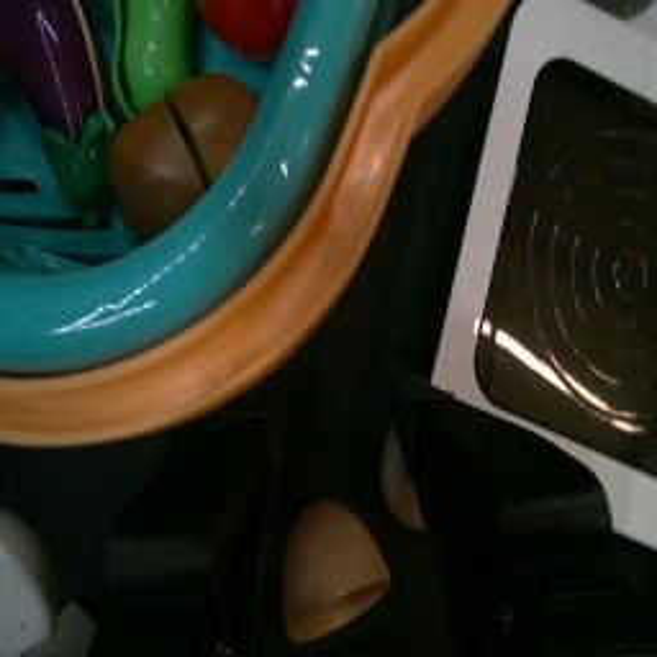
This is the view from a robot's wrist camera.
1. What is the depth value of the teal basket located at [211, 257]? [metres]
0.061 m.
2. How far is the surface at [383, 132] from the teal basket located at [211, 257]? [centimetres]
3.1 cm.
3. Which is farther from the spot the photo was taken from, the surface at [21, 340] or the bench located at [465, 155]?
The bench located at [465, 155].
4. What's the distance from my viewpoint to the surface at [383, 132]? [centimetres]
6.5 cm.
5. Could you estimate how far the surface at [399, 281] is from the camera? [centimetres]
18.0 cm.
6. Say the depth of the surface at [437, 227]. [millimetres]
182 mm.
